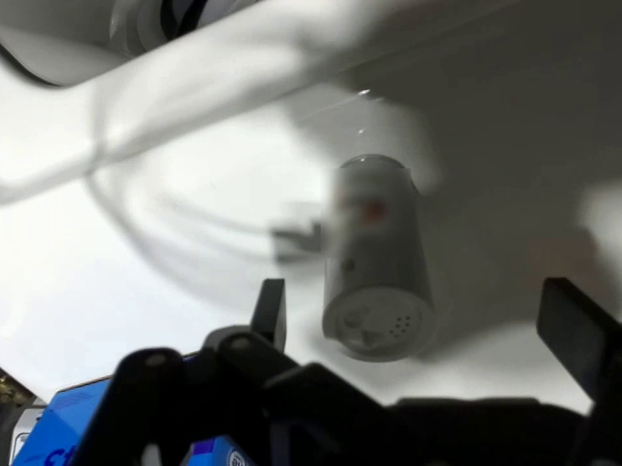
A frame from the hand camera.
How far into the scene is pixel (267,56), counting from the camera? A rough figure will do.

Approximately 23 cm.

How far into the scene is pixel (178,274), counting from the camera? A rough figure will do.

Approximately 28 cm.

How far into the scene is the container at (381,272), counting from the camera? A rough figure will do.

Approximately 16 cm.

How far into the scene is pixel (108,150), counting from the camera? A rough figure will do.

Approximately 26 cm.

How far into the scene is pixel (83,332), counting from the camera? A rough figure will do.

Approximately 31 cm.

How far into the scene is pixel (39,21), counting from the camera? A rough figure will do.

Approximately 34 cm.

